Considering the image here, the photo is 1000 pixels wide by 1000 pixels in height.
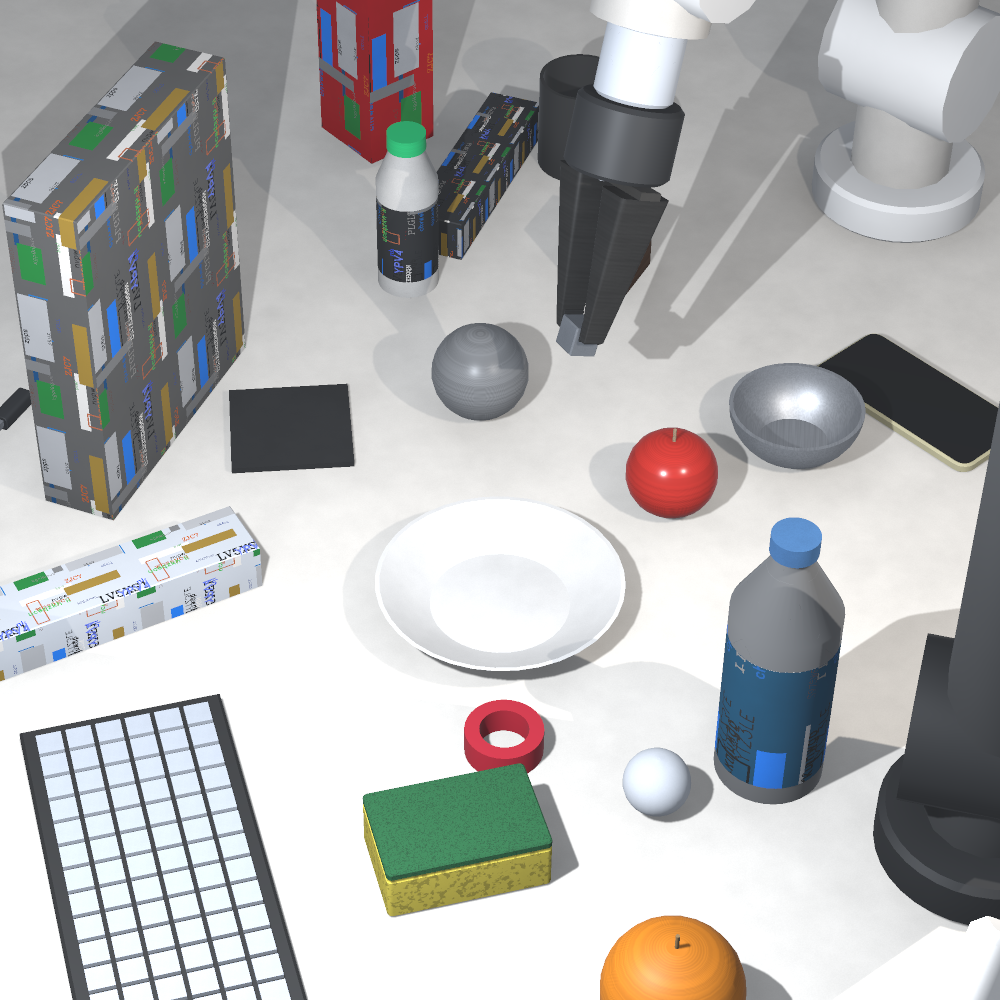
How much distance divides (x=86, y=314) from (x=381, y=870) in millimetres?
422

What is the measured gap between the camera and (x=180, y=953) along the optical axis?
1.480 m

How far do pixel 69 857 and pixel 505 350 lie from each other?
1.673 feet

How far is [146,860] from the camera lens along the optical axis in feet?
5.011

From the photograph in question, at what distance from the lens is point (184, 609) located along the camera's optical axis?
5.591 ft

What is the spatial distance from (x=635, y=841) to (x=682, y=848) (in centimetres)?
2.9

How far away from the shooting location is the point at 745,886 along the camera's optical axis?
5.052ft

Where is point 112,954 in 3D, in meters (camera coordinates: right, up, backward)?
(-0.227, -0.266, -1.479)

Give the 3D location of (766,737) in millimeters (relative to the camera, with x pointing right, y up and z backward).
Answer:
(164, -146, -1548)

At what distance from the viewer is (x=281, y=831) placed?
156.7 cm

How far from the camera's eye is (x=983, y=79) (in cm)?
196.9

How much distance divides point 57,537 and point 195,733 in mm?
231

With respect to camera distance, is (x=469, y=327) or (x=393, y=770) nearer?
(x=393, y=770)

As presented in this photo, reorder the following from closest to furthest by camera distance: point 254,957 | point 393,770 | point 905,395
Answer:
point 254,957
point 393,770
point 905,395

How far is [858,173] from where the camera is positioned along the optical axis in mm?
2041

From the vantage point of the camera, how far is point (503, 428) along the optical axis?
1.855 metres
